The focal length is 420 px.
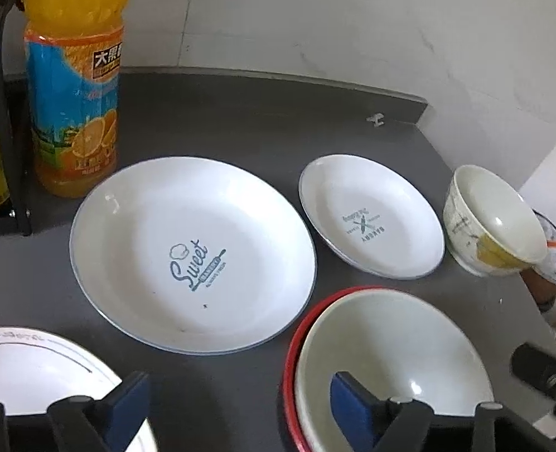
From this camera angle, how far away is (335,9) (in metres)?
0.49

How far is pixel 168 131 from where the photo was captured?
470 millimetres

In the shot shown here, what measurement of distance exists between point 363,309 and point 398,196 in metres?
0.24

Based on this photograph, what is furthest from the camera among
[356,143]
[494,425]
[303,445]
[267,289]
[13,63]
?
[356,143]

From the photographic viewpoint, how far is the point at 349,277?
40.6 centimetres

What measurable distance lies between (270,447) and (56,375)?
16.2 centimetres

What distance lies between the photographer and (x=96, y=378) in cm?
24.0

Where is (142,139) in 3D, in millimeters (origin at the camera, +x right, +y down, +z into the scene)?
(-150, -100, 447)

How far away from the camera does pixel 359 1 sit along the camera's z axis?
48.8 centimetres

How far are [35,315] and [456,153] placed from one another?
812mm

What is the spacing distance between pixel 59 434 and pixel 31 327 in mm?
249

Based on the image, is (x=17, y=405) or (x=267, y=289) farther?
(x=267, y=289)

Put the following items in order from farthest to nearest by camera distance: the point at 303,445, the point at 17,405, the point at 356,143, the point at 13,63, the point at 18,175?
the point at 356,143, the point at 13,63, the point at 18,175, the point at 17,405, the point at 303,445

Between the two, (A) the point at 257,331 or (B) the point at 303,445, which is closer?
(B) the point at 303,445

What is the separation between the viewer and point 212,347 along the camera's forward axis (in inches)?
10.91

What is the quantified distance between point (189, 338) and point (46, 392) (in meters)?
0.11

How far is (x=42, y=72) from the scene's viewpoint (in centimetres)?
26.1

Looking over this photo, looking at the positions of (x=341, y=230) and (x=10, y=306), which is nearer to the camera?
(x=10, y=306)

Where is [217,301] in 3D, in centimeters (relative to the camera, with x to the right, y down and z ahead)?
(-5.0, 6.2, 33.4)

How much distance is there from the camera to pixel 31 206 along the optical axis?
1.129 feet

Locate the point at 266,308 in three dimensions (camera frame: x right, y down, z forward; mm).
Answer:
(-9, 67, 336)

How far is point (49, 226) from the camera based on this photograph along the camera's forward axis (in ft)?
1.11
